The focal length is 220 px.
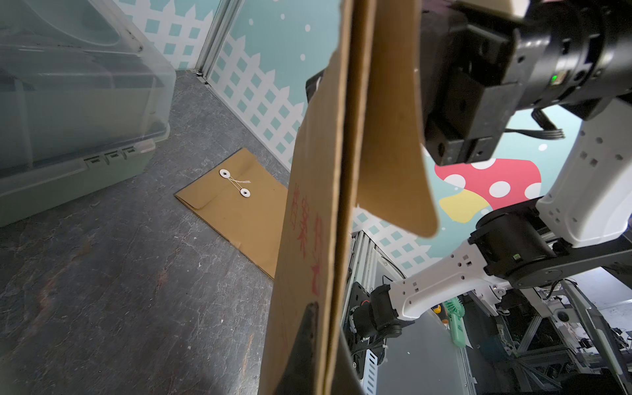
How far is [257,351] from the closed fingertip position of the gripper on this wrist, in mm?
352

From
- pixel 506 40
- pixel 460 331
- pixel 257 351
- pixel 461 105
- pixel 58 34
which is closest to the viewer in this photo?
pixel 506 40

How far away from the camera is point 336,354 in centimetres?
6.7

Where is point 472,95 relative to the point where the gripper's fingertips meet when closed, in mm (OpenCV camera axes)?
(77, -95, 15)

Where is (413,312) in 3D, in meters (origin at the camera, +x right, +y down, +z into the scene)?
(0.185, 0.221, 0.430)

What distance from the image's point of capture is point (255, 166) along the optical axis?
607mm

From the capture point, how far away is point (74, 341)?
0.822 ft

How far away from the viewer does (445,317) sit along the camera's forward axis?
84.3 centimetres

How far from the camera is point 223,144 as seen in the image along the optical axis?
57.5cm

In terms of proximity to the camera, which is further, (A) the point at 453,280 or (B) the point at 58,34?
(A) the point at 453,280

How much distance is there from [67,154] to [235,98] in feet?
1.85

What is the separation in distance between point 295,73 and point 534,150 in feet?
2.14

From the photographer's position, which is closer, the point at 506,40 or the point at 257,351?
the point at 506,40

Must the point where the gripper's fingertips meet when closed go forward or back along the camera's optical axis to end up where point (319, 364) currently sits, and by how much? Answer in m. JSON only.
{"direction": "back", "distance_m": 0.033}

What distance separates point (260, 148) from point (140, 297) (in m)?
0.45

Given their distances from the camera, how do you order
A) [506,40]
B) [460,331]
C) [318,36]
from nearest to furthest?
[506,40]
[318,36]
[460,331]

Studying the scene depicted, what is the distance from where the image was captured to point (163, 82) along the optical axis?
0.928 ft

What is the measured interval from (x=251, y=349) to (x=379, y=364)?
32.8 cm

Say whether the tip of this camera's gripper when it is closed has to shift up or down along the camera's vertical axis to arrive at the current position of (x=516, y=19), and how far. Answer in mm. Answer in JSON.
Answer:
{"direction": "up", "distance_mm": 124}

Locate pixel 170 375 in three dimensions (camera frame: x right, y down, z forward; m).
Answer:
(-0.193, 0.223, 0.286)

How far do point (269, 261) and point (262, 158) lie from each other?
0.30 metres

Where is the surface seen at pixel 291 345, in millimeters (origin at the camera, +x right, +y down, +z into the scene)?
(-12, 63, 97)

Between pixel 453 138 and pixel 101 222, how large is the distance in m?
0.45

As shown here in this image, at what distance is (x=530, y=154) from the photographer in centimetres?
54.9

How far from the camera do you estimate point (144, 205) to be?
0.37 m

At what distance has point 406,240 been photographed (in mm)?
764

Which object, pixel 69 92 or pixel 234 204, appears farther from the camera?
pixel 234 204
